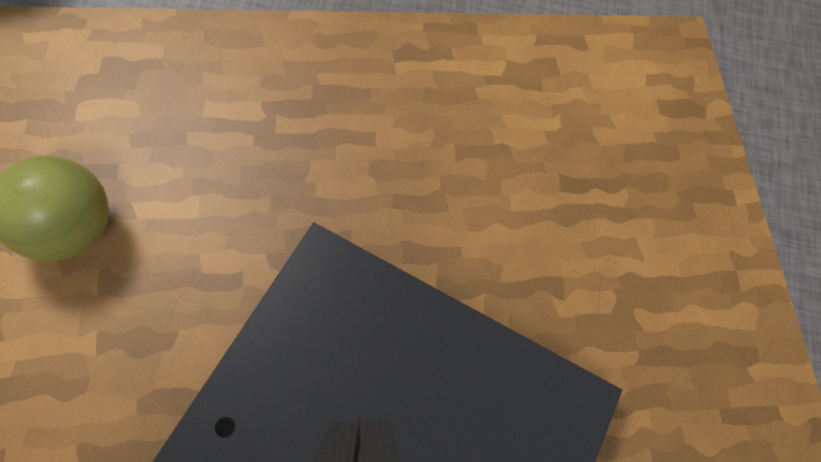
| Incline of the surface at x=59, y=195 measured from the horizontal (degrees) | 35° |
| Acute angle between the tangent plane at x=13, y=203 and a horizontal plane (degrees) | 21° |
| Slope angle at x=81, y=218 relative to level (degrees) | 65° |
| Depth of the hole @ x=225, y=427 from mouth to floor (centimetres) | 1 centimeter |
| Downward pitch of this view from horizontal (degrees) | 67° |
